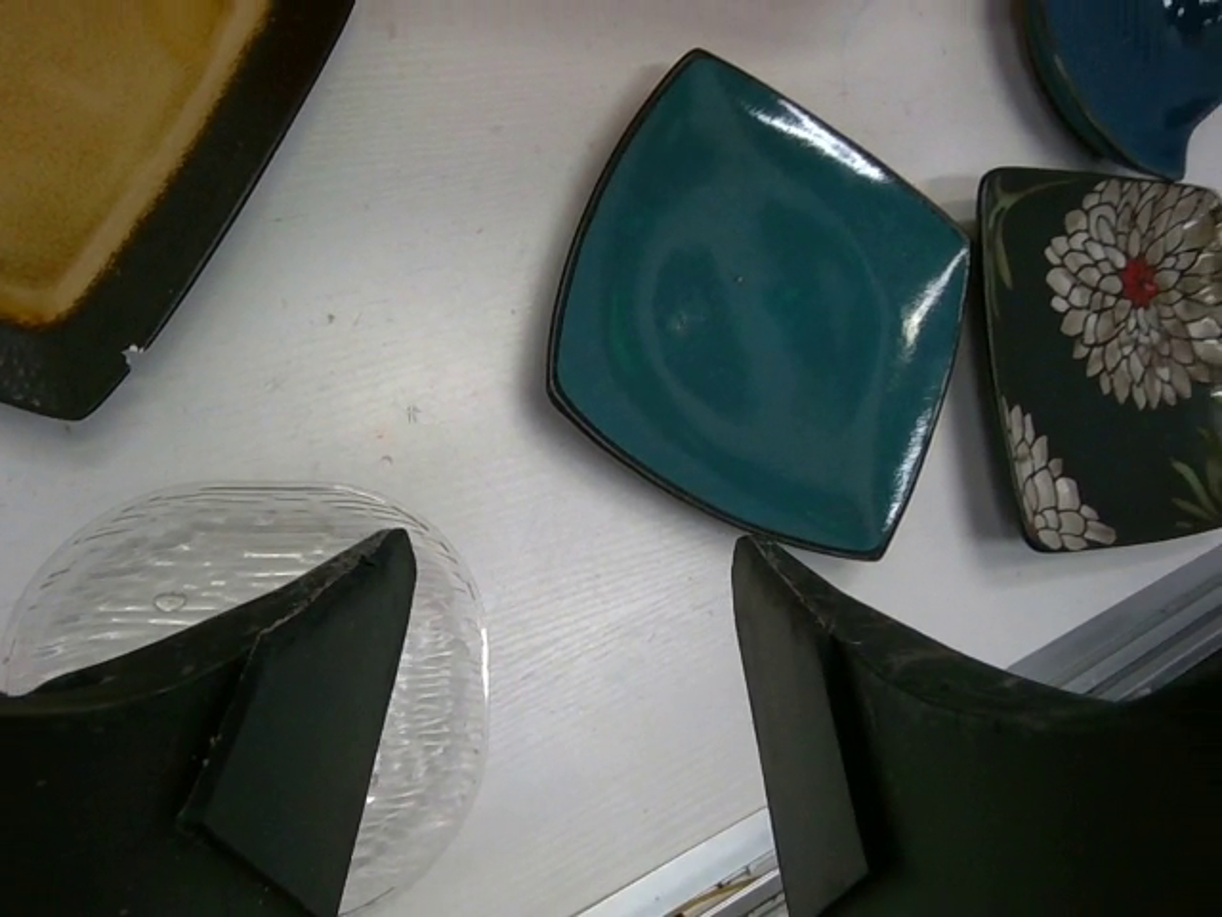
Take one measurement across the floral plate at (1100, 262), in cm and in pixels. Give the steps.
Real span ≈ 19.3 cm
Edges: (1100, 176), (1100, 545)
Span in pixels = 545 - 176 = 369 px
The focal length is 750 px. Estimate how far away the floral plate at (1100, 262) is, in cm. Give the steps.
Depth = focal length × real span / span in pixels = 750 × 19.3 / 369 = 39.2 cm
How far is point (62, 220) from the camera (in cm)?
23.8
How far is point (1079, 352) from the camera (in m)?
0.395
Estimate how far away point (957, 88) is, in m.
0.394
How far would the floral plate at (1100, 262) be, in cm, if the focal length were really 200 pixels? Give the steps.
Depth = focal length × real span / span in pixels = 200 × 19.3 / 369 = 10.5 cm
